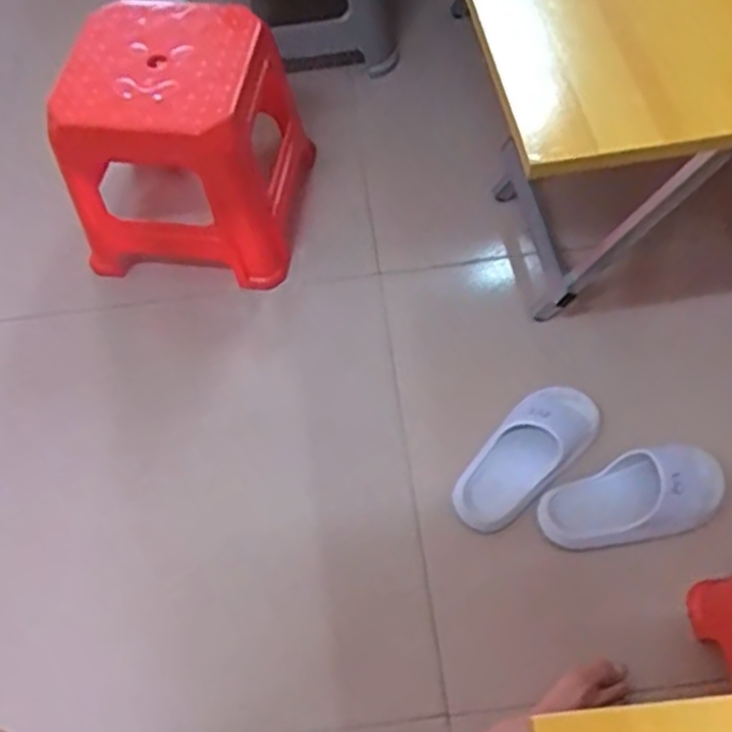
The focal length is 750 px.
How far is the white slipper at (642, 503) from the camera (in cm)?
91.6
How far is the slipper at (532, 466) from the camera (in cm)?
94.2
